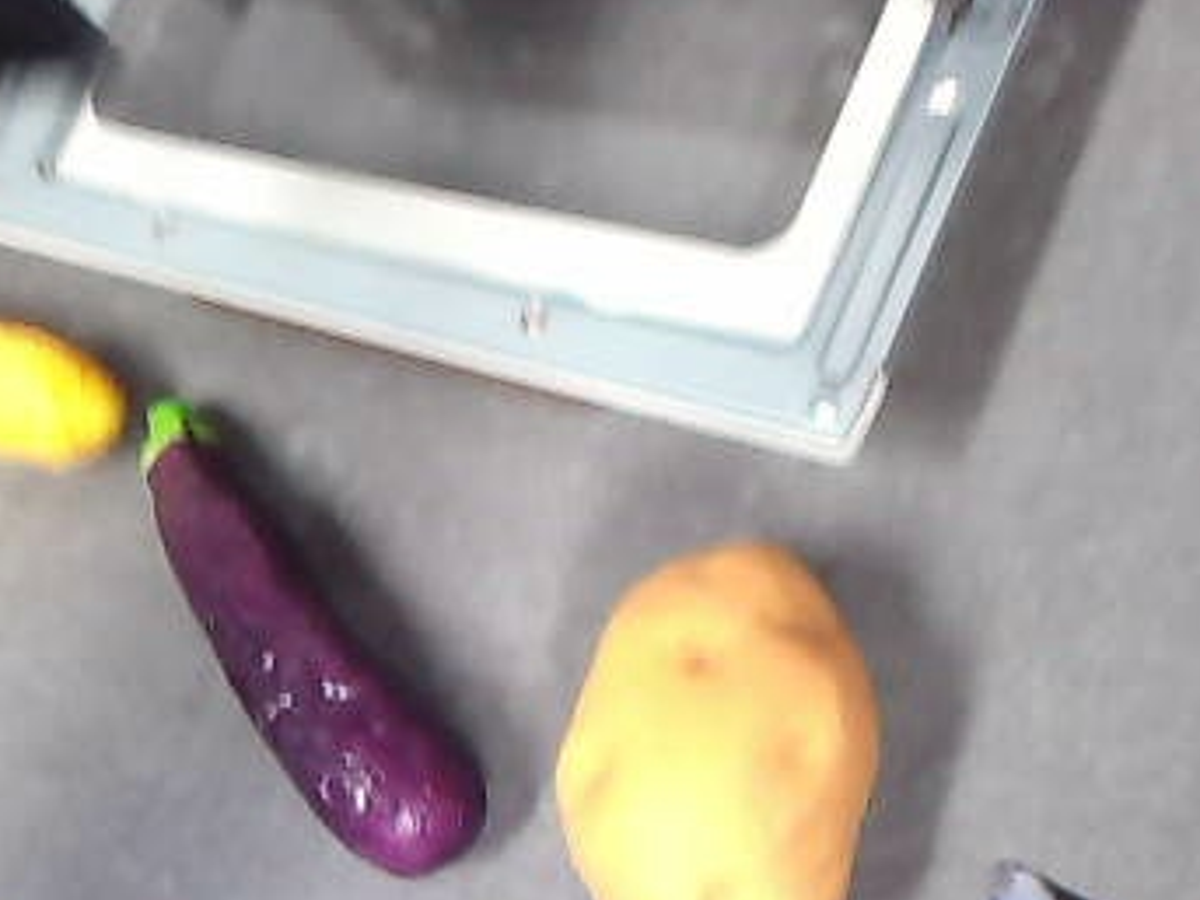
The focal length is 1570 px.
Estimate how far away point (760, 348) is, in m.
0.353
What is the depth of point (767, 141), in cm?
41.4
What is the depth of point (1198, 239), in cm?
35.9
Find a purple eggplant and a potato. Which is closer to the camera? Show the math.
Purple eggplant: pixel (372, 761), depth ~ 36.9 cm
Potato: pixel (722, 744), depth ~ 31.3 cm
Compare the depths: 31.3 < 36.9
Answer: potato
